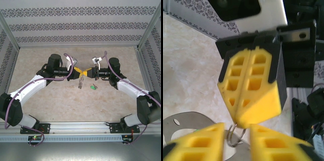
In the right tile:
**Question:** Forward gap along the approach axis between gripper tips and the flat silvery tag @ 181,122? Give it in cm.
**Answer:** 17.8cm.

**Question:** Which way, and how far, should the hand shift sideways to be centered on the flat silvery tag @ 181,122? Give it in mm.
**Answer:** Left: 138mm.

